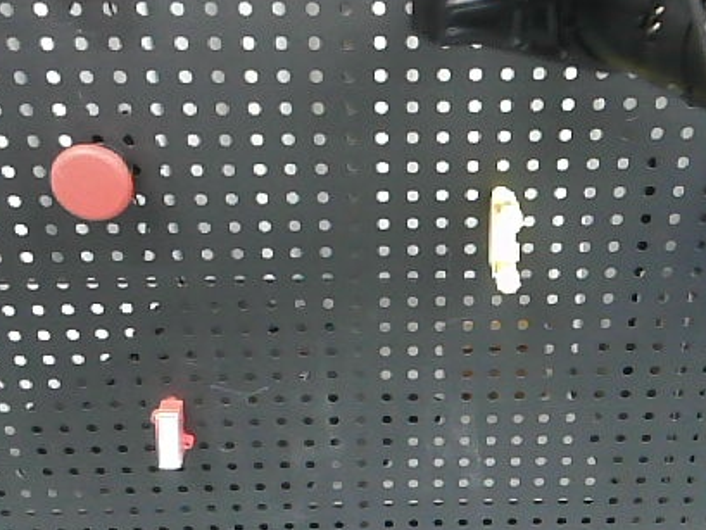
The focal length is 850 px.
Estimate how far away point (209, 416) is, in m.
0.504
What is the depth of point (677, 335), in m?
0.493
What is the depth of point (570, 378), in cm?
50.0
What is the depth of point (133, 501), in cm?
53.4
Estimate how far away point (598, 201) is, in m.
0.453
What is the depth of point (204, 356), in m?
0.486
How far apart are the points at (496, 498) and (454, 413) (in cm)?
6.9
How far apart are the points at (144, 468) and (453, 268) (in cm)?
22.8
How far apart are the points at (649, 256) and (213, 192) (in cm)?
23.8
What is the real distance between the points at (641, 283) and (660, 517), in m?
0.168
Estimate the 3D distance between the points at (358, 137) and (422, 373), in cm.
14.5
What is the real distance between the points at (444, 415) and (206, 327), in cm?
14.9
